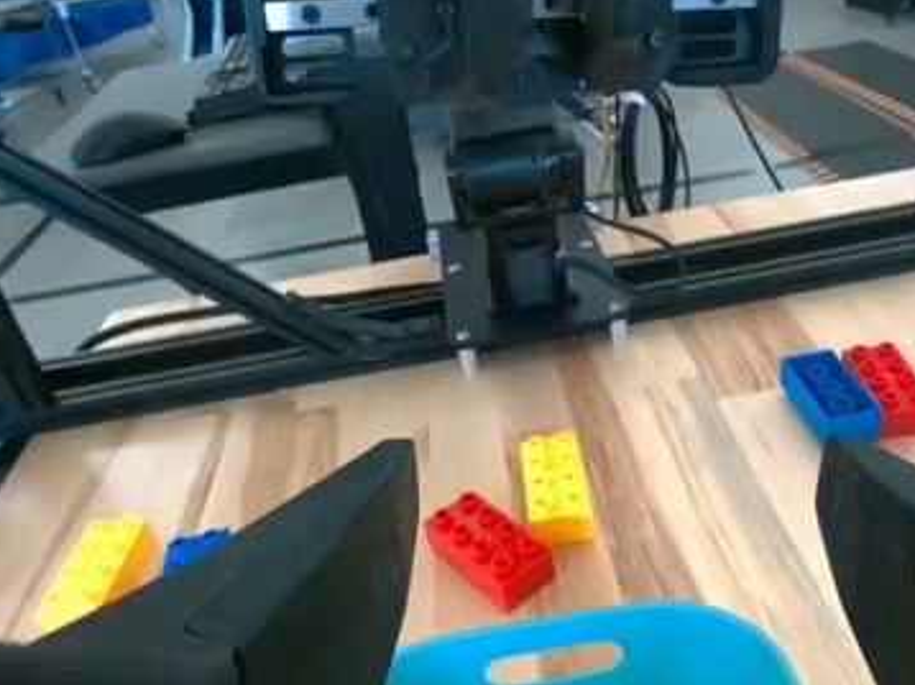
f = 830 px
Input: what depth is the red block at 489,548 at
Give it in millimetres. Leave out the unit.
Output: 393
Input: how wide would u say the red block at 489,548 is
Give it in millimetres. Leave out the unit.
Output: 35
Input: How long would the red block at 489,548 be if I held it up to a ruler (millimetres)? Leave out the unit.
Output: 66
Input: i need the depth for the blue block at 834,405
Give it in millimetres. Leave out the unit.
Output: 456
